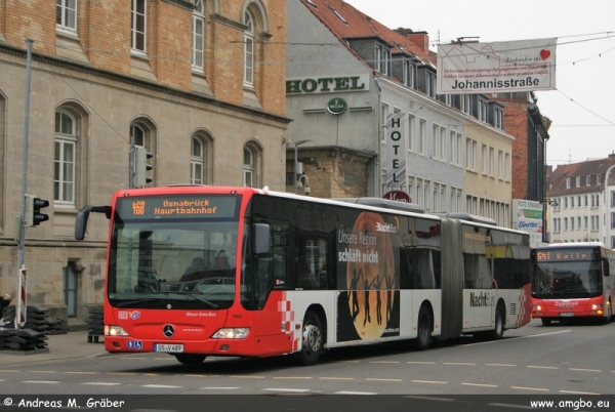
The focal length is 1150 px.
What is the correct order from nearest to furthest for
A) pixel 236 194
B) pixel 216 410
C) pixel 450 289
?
pixel 216 410, pixel 236 194, pixel 450 289

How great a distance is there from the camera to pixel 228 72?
38406 mm

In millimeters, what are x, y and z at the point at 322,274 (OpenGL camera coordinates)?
(252, -1156, -19516)

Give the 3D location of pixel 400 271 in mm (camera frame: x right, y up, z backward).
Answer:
(1858, -1304, -23047)

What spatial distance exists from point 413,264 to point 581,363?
447cm

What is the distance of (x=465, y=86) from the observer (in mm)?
28359

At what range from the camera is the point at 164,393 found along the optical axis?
45.7ft

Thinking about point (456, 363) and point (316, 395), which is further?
point (456, 363)

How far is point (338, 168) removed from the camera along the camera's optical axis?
168 feet

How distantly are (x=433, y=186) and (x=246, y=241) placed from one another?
151 feet

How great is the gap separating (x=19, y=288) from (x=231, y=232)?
7.44 metres

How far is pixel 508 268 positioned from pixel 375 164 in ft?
76.8

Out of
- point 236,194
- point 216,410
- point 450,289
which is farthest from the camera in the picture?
point 450,289

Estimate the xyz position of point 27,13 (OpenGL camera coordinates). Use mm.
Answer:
(-7016, 4810, -28797)

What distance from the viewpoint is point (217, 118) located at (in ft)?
124

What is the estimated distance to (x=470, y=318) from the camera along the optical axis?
27484 mm

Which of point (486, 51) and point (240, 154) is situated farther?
point (240, 154)

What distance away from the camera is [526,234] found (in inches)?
1289

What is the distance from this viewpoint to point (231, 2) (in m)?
38.8

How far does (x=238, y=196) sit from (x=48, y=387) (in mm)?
4329

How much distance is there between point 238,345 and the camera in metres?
16.8

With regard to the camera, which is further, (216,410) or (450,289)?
(450,289)

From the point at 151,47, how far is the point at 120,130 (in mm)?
3213
